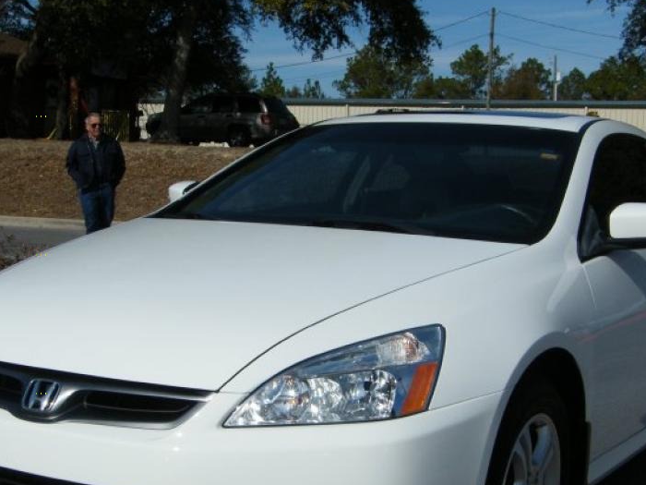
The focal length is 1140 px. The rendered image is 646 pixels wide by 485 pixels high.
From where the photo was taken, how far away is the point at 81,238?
4579 millimetres

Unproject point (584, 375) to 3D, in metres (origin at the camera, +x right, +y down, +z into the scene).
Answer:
(0.88, 0.45, 3.82)

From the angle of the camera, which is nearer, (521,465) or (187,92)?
(521,465)

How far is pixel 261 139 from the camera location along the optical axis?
3483 centimetres

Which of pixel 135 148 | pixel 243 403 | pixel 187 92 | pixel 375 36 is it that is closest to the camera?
pixel 243 403

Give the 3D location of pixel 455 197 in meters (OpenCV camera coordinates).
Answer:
(0.51, -0.17, 4.36)

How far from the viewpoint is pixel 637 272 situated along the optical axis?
431 cm

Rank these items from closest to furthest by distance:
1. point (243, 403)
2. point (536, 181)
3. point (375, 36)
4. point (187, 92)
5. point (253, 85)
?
point (243, 403) < point (536, 181) < point (375, 36) < point (187, 92) < point (253, 85)

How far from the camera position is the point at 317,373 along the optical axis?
3.07m

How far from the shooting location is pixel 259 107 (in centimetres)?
3540

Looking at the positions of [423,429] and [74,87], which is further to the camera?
[74,87]

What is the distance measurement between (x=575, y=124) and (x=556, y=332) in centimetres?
141

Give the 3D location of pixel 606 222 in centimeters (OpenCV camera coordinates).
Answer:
(108, -8, 435)

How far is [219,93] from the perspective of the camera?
120ft

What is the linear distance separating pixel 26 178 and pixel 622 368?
20.1 metres

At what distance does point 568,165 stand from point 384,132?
89cm

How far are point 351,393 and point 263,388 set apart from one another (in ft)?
0.78

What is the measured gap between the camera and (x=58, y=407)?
10.2 feet

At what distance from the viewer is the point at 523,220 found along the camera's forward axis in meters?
4.15

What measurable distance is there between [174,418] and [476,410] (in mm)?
836

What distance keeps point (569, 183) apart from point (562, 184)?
28 mm

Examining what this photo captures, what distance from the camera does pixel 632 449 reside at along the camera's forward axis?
14.4ft

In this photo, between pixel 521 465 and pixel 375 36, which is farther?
pixel 375 36
